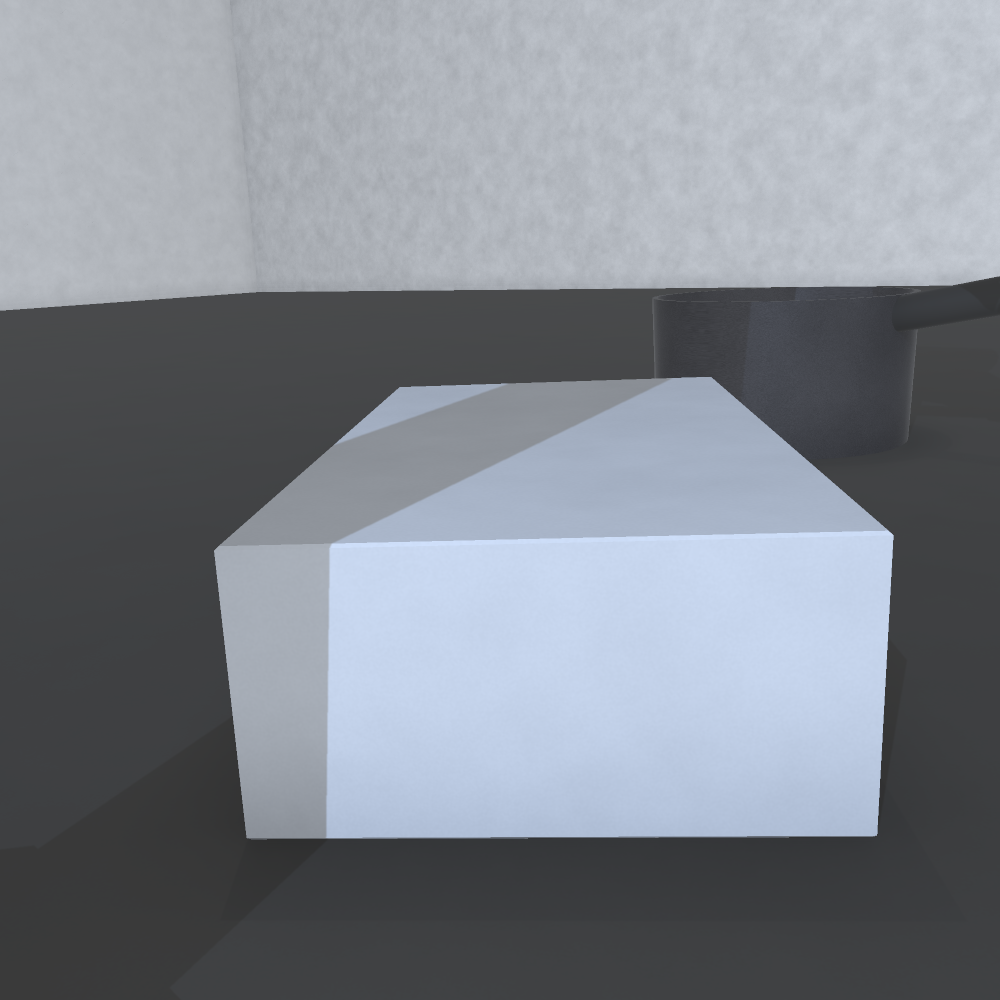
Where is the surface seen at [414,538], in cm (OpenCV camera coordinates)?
(-1.8, 0.8, 21.9)

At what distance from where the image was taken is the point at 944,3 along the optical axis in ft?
7.707

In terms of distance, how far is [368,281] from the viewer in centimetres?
373.2

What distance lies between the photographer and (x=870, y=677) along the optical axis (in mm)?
218

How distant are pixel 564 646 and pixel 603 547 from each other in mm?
24

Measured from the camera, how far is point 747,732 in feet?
0.730

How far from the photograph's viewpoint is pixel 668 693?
221 millimetres

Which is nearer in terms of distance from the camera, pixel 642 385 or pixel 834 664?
pixel 834 664

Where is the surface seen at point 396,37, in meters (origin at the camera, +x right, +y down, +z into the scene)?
(-0.347, -1.552, 3.404)

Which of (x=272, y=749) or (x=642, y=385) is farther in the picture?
(x=642, y=385)

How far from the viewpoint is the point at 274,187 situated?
155.49 inches

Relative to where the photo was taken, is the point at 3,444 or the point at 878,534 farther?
the point at 3,444

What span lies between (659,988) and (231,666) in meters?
0.111

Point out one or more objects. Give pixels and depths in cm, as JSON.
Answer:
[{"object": "pot", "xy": [814, 355], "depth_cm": 59.8}]

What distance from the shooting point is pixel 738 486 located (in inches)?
9.98

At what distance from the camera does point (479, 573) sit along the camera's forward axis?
0.217 m

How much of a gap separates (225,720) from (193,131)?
3.972 meters

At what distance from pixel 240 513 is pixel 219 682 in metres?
0.227
